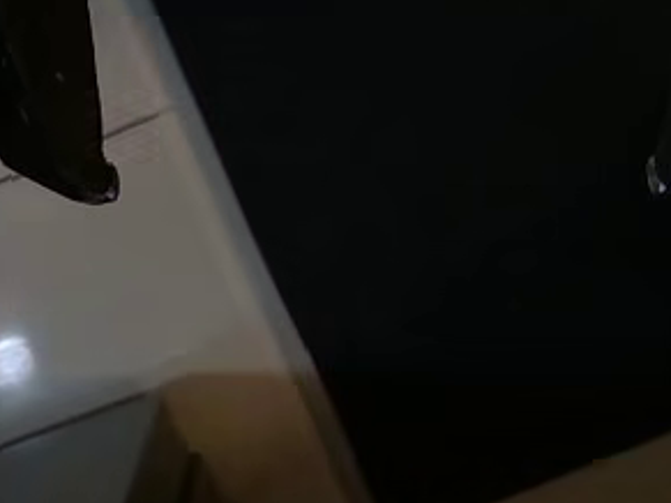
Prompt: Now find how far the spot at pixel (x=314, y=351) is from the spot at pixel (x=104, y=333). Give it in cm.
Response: 14 cm.

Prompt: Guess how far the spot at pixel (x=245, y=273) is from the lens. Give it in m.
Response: 0.61 m.

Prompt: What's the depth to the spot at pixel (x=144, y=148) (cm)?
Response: 59 cm.

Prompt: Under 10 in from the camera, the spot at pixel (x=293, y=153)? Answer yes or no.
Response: No.

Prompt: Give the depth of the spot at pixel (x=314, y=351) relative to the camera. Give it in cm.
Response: 63 cm.

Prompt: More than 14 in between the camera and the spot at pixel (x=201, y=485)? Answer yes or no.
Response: Yes.

